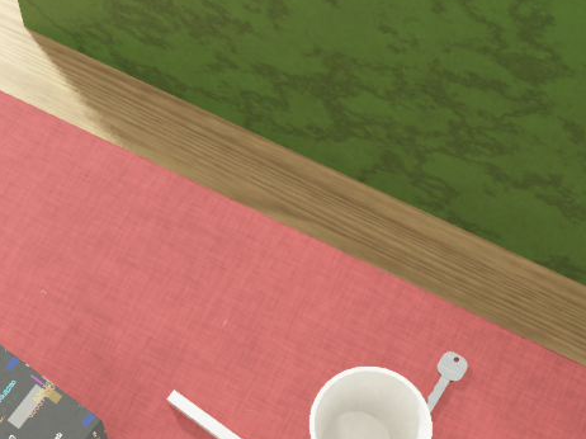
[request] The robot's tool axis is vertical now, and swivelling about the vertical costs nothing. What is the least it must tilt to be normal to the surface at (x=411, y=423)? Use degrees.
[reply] around 81 degrees
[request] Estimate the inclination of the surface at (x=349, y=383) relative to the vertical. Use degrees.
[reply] around 9 degrees
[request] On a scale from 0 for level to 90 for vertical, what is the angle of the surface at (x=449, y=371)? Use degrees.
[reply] around 1 degree
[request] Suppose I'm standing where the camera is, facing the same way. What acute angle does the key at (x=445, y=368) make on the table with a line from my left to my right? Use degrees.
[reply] around 59 degrees
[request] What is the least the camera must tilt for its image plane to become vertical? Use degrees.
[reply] around 69 degrees
